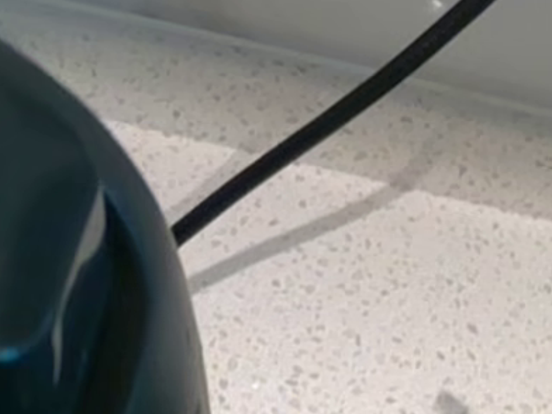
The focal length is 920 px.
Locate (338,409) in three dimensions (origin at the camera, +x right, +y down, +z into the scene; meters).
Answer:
(0.022, 0.074, 0.334)

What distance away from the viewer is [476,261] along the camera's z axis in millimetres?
378

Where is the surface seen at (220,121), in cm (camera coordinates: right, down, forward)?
(-2.2, -3.3, 35.3)

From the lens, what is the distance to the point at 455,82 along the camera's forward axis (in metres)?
0.344

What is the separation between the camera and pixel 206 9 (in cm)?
32.4

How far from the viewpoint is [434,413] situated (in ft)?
1.118

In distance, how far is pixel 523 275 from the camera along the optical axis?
0.378 metres

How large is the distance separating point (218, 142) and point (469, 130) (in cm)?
9.7

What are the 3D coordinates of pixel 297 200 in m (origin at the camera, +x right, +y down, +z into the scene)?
(0.008, -0.002, 0.374)

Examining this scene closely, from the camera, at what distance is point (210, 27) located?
1.083 ft

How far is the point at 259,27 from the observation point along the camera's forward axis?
0.329 meters

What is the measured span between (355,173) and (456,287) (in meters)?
0.061

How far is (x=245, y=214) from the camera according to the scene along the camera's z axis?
0.370 metres

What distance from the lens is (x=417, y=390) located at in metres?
0.345
